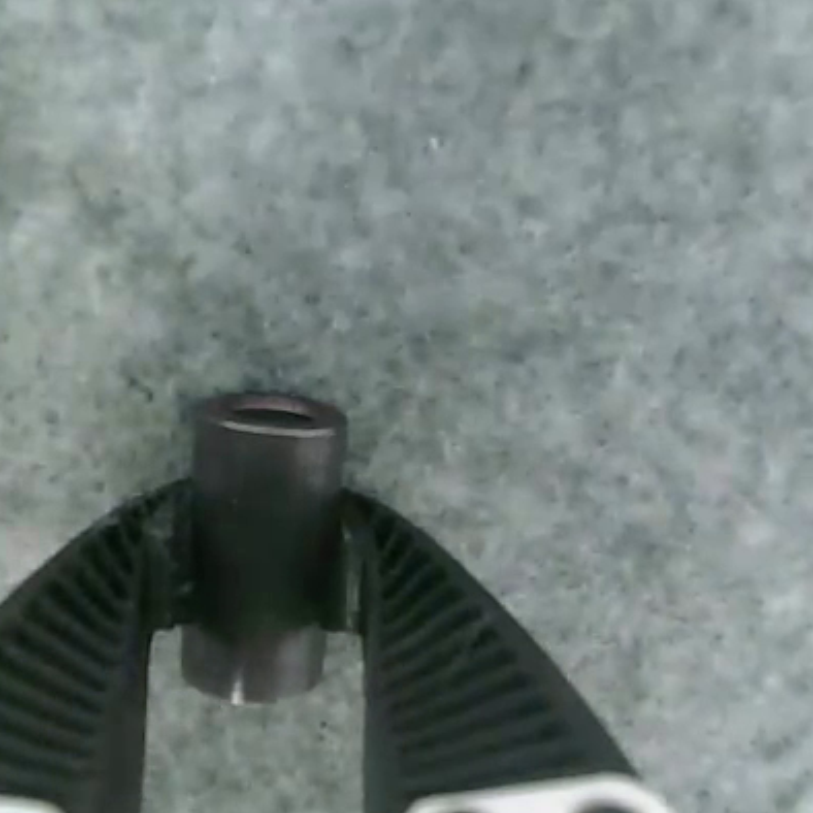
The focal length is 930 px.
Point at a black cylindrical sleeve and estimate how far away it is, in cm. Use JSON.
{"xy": [265, 465], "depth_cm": 10.6}
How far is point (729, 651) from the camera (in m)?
0.125
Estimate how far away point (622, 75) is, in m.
0.111
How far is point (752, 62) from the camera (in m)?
0.111
